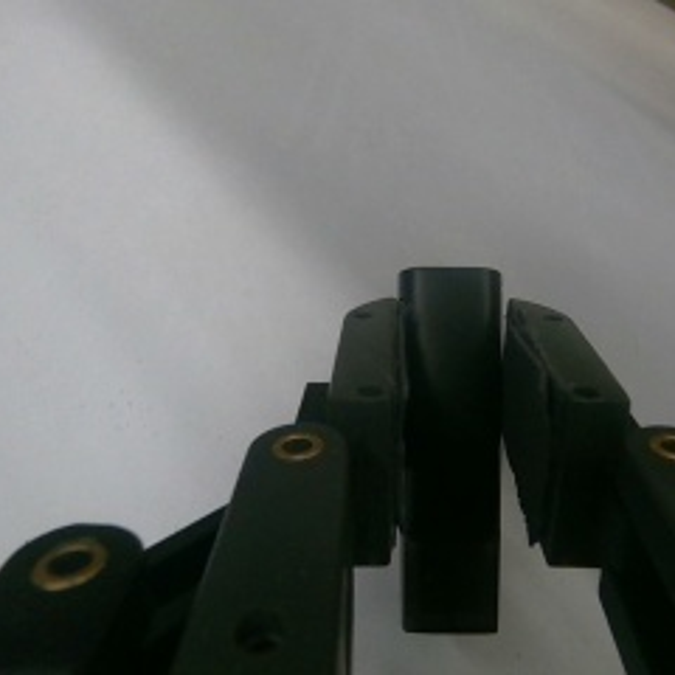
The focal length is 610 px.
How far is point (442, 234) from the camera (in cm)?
16.0
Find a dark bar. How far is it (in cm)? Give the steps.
Location: (448, 296)
Endpoints: (450, 268), (450, 631)
Span in pixels = 631 - 268 = 363 px
Actual span ≈ 5.6 cm
Distance = focal length · actual span / span in pixels = 610 · 5.6 / 363 = 9.4 cm
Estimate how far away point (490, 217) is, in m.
0.16
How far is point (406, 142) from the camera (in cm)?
17.5
